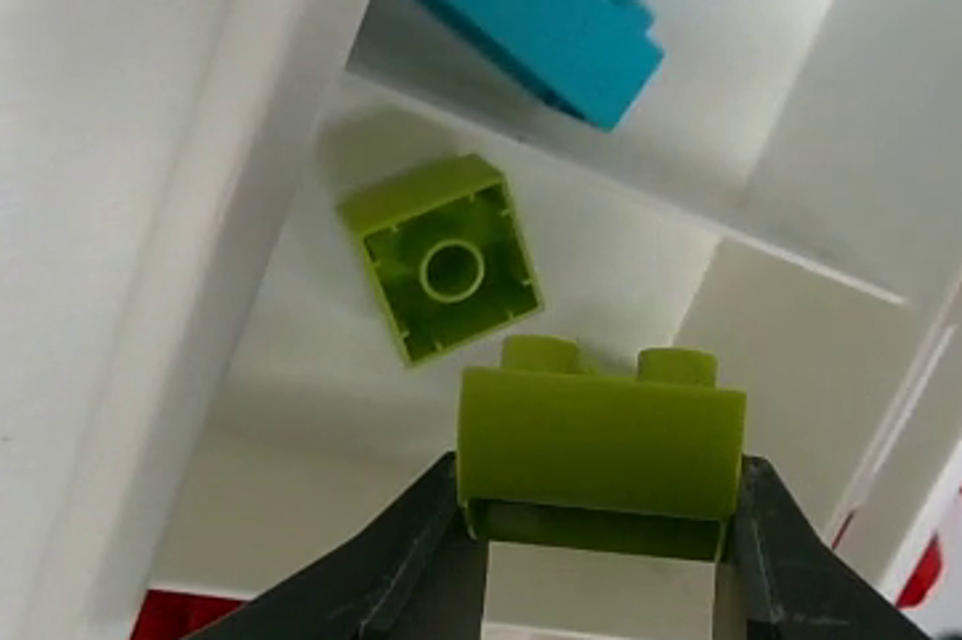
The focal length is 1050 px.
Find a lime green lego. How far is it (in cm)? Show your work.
Pixel: (439, 237)
Edges: (411, 174), (480, 335)
Size in the image = √((480 − 411)² + (335 − 174)²) = 175 px
Actual size ≈ 3.5 cm
Depth = focal length × actual size / size in the image = 1050 × 3.5 / 175 = 21.0 cm
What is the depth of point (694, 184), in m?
0.254
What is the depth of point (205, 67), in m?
0.198
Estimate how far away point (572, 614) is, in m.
0.213
